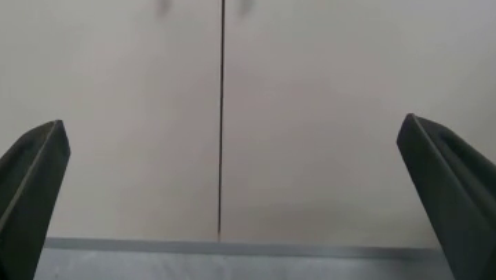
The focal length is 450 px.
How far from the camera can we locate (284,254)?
0.82 meters

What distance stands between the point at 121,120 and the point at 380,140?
320 millimetres

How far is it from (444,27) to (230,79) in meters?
0.22

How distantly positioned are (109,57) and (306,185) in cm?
31.4

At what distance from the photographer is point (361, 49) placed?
1.595 ft

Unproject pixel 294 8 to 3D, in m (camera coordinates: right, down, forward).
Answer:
(0.043, -0.128, 0.449)

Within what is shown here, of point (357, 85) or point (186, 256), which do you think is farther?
point (186, 256)

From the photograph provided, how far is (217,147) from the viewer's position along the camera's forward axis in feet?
1.86

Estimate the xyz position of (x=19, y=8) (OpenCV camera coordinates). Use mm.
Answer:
(-228, -131, 429)

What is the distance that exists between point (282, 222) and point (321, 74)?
0.873 ft

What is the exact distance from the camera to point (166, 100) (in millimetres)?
513

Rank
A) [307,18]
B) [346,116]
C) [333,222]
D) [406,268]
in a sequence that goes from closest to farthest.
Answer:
[307,18] < [346,116] < [333,222] < [406,268]

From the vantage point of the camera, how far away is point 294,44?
1.567ft

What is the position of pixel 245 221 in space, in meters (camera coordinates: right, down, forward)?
(-0.006, 0.122, 0.677)

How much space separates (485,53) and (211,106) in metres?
0.30

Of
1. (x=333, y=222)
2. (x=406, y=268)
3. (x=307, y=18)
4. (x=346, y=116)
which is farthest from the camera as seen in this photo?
(x=406, y=268)

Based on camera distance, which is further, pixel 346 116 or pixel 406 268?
pixel 406 268

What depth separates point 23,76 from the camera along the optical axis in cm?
48.3

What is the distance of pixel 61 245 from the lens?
2.552ft

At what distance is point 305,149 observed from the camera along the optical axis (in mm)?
582

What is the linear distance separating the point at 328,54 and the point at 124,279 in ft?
1.71

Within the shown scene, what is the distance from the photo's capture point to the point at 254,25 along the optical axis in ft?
1.50

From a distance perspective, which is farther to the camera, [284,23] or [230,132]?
[230,132]
